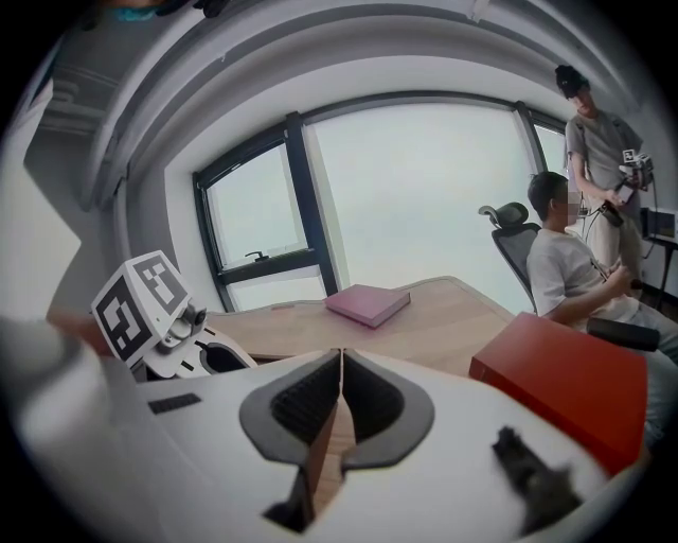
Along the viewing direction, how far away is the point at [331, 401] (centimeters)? 8.4 cm
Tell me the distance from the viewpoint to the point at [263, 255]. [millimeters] 1081 mm
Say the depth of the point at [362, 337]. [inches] 13.5 in
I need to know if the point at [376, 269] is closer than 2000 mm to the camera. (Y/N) Y
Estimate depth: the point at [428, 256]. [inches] 36.5 in
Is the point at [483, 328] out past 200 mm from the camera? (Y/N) Y
